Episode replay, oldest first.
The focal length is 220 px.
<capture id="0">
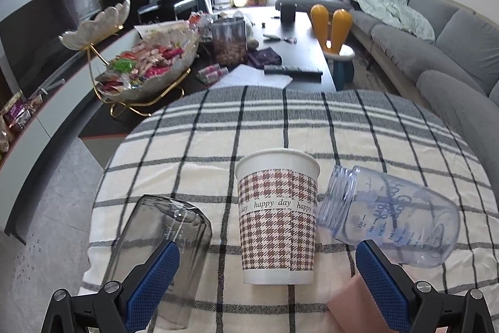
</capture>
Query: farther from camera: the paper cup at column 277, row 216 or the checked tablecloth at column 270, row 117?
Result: The checked tablecloth.
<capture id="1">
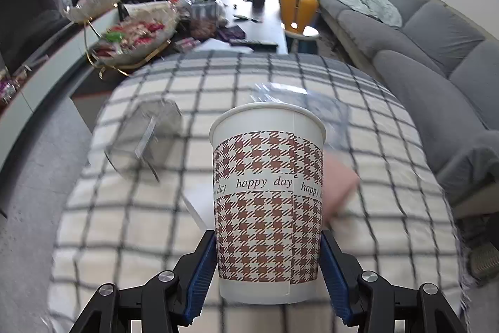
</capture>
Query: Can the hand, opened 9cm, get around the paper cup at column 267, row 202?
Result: Yes.
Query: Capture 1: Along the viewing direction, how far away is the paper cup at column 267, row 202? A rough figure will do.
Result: 9cm.
